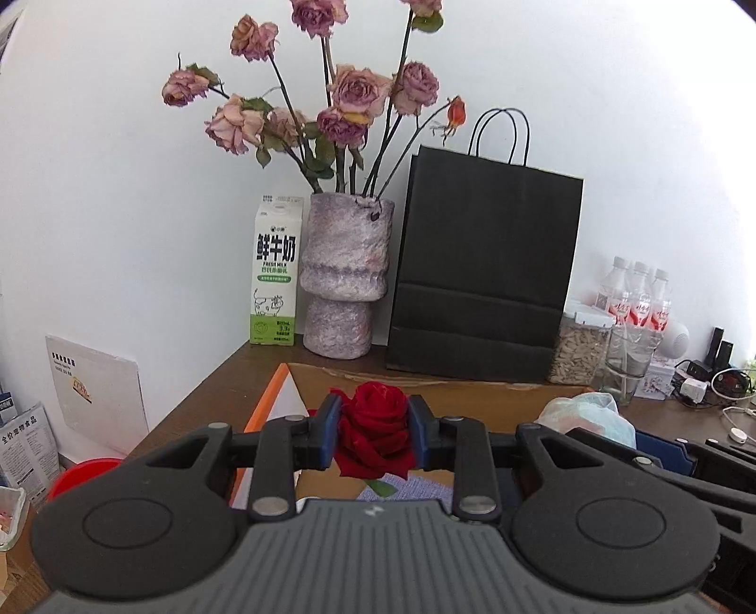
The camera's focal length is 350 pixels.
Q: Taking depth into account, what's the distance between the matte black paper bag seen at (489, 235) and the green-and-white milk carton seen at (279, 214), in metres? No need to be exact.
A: Just about 0.31 metres.
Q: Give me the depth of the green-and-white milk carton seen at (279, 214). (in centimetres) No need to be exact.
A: Close to 50 centimetres.
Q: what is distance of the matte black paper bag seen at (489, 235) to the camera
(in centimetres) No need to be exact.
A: It's roughly 47 centimetres from the lens.
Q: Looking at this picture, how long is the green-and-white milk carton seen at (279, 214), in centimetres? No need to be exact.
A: I'd put the green-and-white milk carton seen at (279, 214) at 23 centimetres.
